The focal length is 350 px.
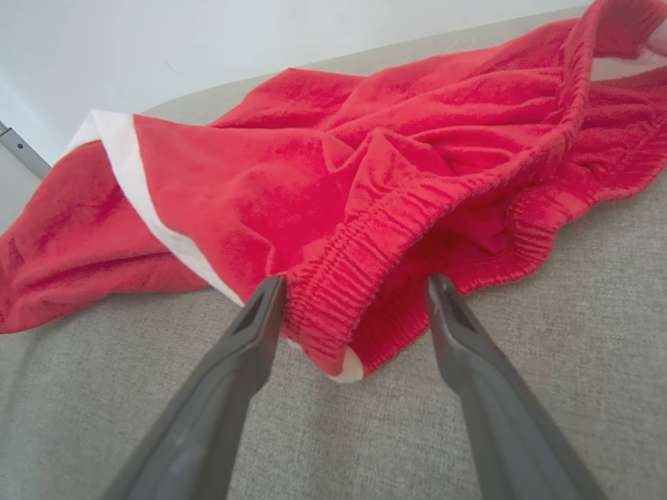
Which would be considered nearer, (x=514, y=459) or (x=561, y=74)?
(x=514, y=459)

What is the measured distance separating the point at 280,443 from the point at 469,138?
13.8cm

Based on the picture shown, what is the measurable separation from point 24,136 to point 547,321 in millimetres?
1222

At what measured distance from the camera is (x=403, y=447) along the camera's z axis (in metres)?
0.102

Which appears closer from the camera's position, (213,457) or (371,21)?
(213,457)

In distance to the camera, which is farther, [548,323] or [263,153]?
[263,153]

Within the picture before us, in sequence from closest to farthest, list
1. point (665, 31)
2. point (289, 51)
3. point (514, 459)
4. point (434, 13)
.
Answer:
point (514, 459)
point (665, 31)
point (434, 13)
point (289, 51)

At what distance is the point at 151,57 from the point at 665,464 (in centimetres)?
88.3

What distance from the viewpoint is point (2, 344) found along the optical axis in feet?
0.790

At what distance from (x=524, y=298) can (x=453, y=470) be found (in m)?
0.061

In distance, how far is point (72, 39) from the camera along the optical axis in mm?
755

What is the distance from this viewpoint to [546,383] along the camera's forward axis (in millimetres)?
96

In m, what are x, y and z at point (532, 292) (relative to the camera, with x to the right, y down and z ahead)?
(0.069, 0.014, 0.115)

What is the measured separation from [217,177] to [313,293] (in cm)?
8.8

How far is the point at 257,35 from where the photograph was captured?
2.032 feet

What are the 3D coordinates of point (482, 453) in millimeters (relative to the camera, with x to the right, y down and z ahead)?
(29, 40, 63)

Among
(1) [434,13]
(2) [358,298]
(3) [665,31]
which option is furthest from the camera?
(1) [434,13]

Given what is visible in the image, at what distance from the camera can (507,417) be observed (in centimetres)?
6.1

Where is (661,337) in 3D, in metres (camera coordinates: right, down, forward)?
(0.095, 0.025, 0.089)

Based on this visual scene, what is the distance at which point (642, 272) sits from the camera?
0.336ft

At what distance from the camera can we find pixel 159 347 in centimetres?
17.5

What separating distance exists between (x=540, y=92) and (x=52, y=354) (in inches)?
11.33

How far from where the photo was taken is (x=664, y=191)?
118 millimetres
